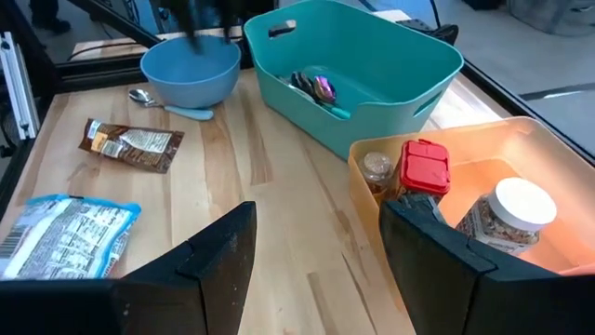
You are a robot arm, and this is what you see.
(1) I'd like the real length of the brown packet at 143,147, please. [mm] Format: JSON
Solution: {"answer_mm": 119}
(2) How far is the blue bowl at 207,69 from where the picture was taken in mm? Format: JSON
Solution: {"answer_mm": 522}
(3) What's the z-distance of the red-capped container at 422,173 from the camera in mm? Format: JSON
Solution: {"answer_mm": 294}
